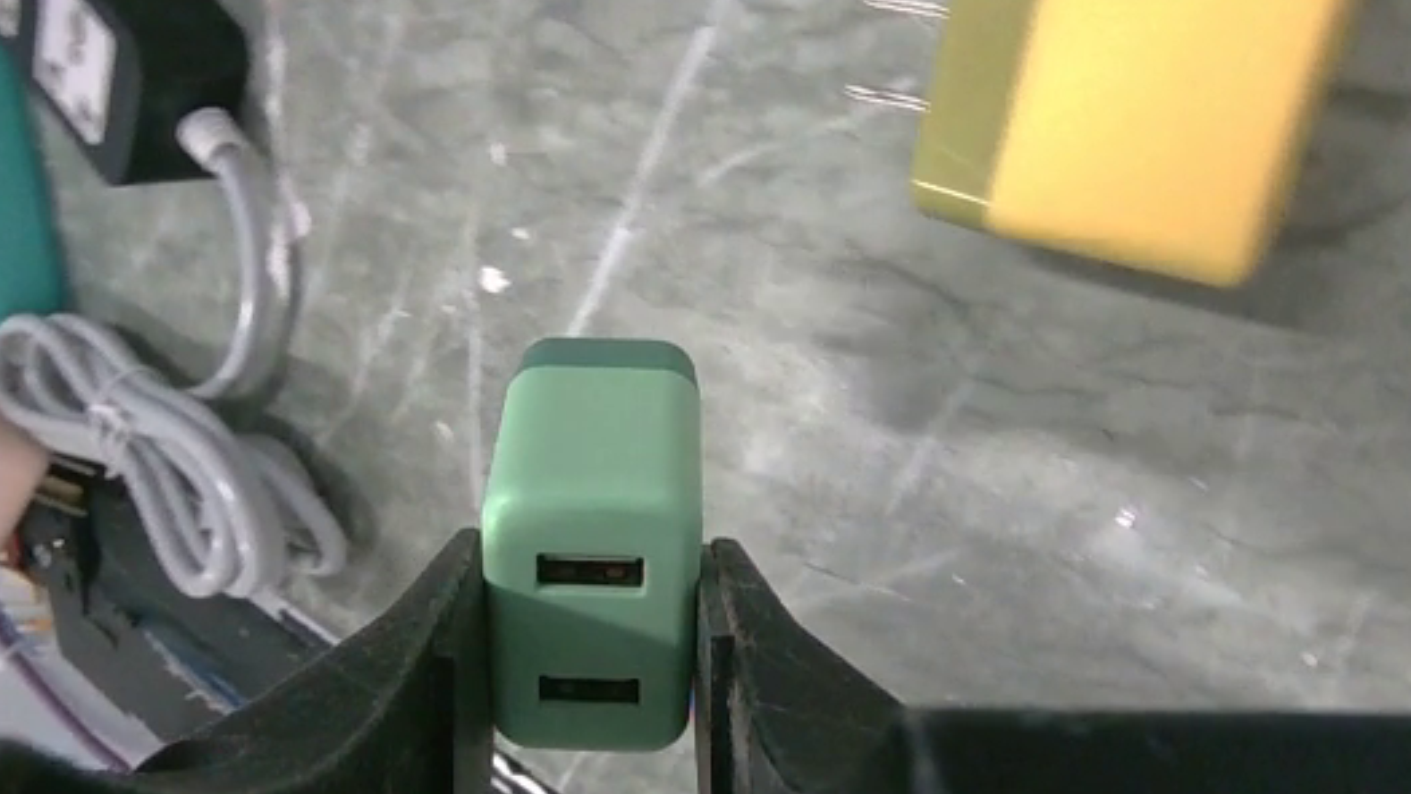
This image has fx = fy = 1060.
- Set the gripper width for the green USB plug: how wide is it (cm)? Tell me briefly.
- 2.6 centimetres wide.
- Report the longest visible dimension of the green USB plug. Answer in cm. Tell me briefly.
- Estimated 5.5 centimetres.
